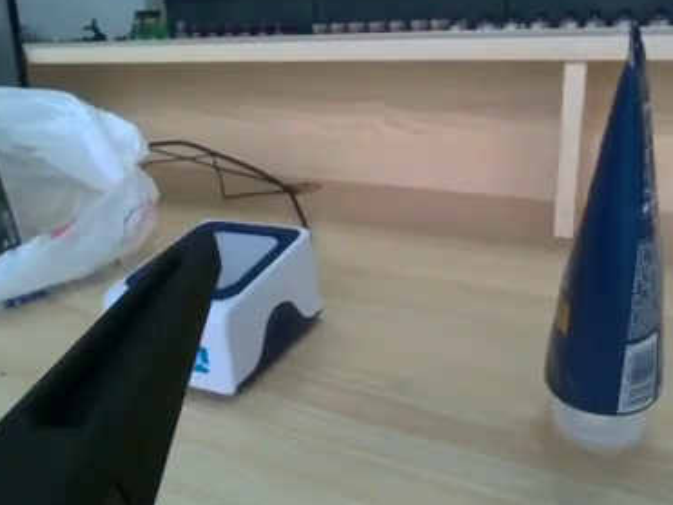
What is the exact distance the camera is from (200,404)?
1.165 feet

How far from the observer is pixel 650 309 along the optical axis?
0.24 meters

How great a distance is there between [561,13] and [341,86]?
1489 mm

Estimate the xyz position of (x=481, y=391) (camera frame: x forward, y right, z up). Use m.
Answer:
(0.335, 0.084, -0.080)

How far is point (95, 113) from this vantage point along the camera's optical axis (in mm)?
628

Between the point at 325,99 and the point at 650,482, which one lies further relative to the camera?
the point at 325,99

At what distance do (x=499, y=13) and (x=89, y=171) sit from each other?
169.5 cm

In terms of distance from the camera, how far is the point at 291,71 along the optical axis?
2.332ft

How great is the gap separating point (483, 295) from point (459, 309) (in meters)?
0.03

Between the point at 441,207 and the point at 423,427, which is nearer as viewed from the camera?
the point at 423,427

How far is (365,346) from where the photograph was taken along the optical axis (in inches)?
15.45

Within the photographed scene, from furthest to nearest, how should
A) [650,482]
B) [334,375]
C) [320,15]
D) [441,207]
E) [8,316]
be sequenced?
[320,15] → [441,207] → [8,316] → [334,375] → [650,482]

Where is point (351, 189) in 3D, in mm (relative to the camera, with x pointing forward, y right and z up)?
(712, 20, 73)

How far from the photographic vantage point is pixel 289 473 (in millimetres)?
294

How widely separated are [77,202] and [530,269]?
1.545 feet

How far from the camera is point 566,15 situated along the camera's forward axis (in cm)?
185.3

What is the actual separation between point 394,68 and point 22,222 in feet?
1.42

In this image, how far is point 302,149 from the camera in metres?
0.75

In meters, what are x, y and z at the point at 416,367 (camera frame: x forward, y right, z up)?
(0.364, 0.050, -0.071)

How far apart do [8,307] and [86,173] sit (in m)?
0.18

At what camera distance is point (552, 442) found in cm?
29.0

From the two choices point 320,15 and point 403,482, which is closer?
point 403,482

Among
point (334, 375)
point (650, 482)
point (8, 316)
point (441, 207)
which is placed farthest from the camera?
point (441, 207)
